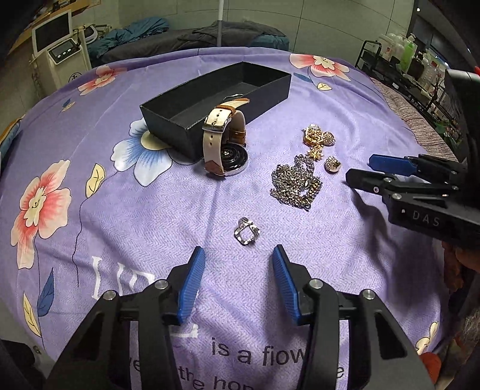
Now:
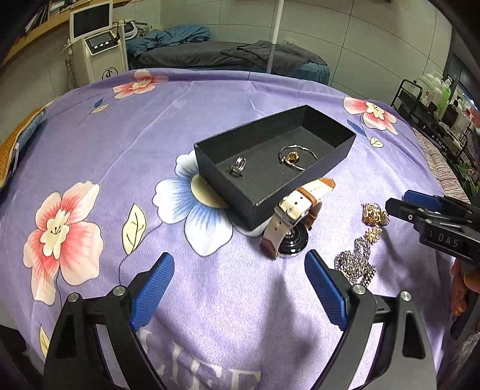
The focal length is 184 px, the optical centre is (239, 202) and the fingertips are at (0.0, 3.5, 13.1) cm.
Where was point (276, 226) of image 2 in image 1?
[209, 141]
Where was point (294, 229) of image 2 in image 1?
[231, 149]
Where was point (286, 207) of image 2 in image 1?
[211, 121]
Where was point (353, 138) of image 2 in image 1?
[288, 77]
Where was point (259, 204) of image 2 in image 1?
[190, 128]
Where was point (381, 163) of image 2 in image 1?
[326, 99]
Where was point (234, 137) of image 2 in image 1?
[178, 95]
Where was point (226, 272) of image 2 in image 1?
[163, 193]
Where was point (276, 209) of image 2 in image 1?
[203, 127]
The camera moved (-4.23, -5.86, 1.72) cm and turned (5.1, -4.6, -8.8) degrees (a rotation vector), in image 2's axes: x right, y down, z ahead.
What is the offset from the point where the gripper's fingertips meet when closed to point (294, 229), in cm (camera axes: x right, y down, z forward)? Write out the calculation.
Match in image 1: (231, 149)
Lens distortion: small
With the camera's turn undone = (231, 149) rotated by (-5.1, 4.6, 8.8) degrees = (253, 167)
Shift in y = 167 - 229 = -62 px
Pixels from centre = 167 - 202 = -35 px
Depth = (focal length * move down - pixels from centre * move ahead) / shift = (184 * (-5.86) - (-35) * 1.72) / (-62) = (-1078.24 - (-60.2)) / (-62) = -1018.04 / (-62) = 16.4 cm
Right of the camera ≈ 5.1 cm
Down from the camera ≈ 2.5 cm
From the fingertips = (right, down, depth) - fingertips = (5.1, 2.5, 16.4) - (0.0, 3.5, 13.1) = (5.1, -1.0, 3.3) cm
Would closing now pinch that exact spot? no
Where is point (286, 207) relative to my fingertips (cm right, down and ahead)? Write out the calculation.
Match in image 1: (211, 121)
Lens distortion: too large to triangulate
Depth ≈ 12.4 cm
Right of the camera = (x - centre x) * depth / focal length = (286 - 239) * 12.4 / 184 = 3.2 cm
Down from the camera = (y - centre y) * depth / focal length = (207 - 202) * 12.4 / 184 = 0.3 cm
From the fingertips = (right, down, depth) - fingertips = (3.2, 0.3, 12.4) - (0.0, 3.5, 13.1) = (3.2, -3.2, -0.7) cm
Would closing now pinch that exact spot? no
